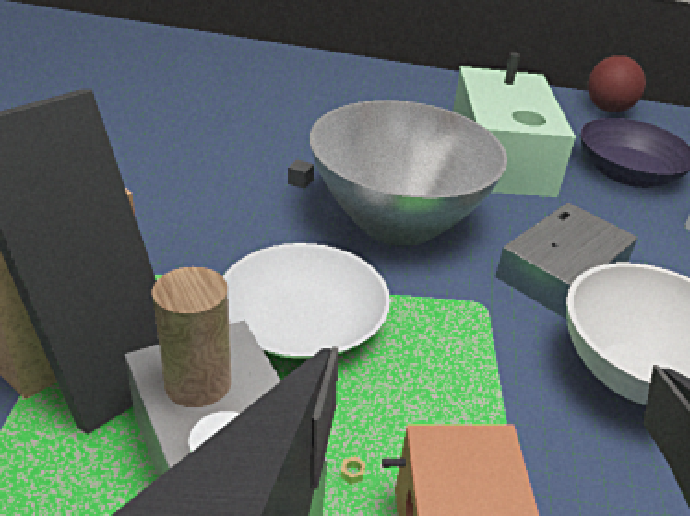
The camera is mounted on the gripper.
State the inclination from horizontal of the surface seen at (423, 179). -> 53 degrees
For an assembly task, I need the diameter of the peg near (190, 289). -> 34mm
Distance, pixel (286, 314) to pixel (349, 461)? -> 132mm
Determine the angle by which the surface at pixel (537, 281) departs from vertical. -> 0 degrees
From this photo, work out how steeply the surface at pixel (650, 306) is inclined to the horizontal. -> 53 degrees
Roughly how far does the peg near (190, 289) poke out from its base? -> 65mm
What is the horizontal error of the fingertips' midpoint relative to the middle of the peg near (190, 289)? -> 179mm
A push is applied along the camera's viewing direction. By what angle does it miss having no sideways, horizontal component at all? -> 53 degrees
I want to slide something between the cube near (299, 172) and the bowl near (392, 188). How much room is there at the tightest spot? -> 38mm
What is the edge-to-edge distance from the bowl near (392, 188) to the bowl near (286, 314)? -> 32mm
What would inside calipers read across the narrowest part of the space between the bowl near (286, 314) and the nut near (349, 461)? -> 68mm
